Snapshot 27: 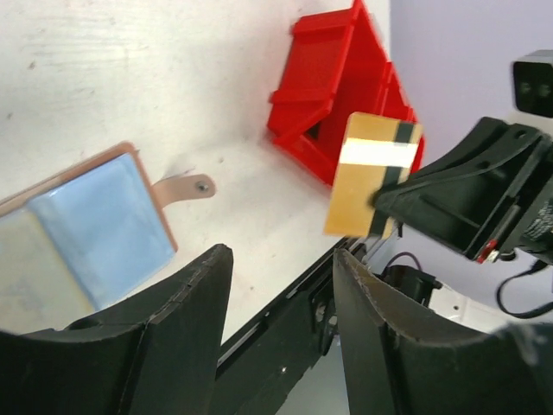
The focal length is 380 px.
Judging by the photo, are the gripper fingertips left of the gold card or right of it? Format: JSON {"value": "left"}
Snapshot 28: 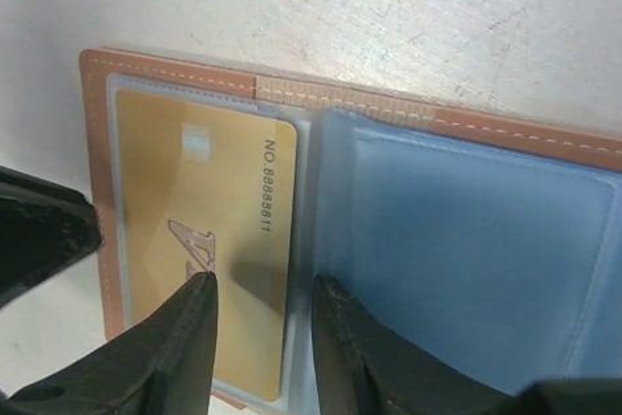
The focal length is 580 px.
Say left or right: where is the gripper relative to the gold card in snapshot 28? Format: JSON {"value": "right"}
